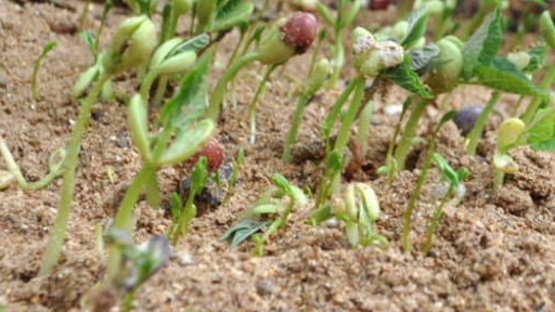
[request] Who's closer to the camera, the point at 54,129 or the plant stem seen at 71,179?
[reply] the plant stem seen at 71,179
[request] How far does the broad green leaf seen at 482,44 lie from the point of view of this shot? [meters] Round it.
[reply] 0.51 metres
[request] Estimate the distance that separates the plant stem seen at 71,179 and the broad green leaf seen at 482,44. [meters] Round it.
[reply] 0.17 metres
